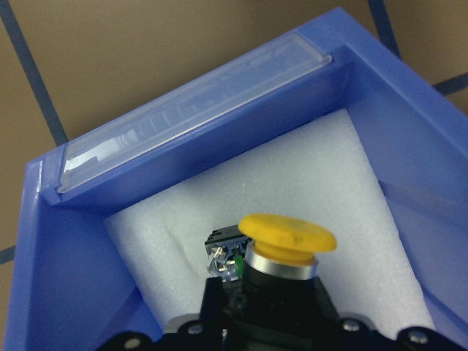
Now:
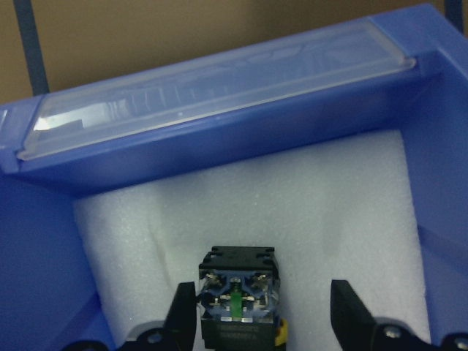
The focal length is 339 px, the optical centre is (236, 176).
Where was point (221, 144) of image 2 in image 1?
[204, 150]
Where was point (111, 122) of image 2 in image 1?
[118, 152]
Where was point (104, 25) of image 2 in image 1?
[99, 78]
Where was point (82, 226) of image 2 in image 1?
[115, 237]
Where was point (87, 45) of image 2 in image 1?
[89, 96]
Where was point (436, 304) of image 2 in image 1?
[407, 241]
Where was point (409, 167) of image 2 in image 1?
[359, 135]
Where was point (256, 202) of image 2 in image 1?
[244, 190]
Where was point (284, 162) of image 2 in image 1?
[259, 154]
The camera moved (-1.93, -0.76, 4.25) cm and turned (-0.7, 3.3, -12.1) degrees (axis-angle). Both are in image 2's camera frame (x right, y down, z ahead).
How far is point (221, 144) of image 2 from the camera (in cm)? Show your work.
Same point in image 1: (204, 150)
Lens distortion: small
Without the rotation = (204, 150) rotated by (0.7, -3.3, 12.1) degrees = (191, 137)
Disparity in x = 191 − 221 = -30 px
Pixels from centre = 191 − 236 = -45 px
Depth = (focal length × move right − pixels from centre × move ahead) / disparity = (339 × (-1.93) − (-45) × 4.25) / (-30) = (-654.27 − (-191.25)) / (-30) = -463.02 / (-30) = 15.4 cm
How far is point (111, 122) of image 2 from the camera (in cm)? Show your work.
Same point in image 1: (118, 152)
Lens distortion: small
Without the rotation = (118, 152) rotated by (0.7, -3.3, 12.1) degrees = (104, 120)
Disparity in x = 104 − 111 = -7 px, too small to triangulate
Depth by eye ≈ 13.8 cm
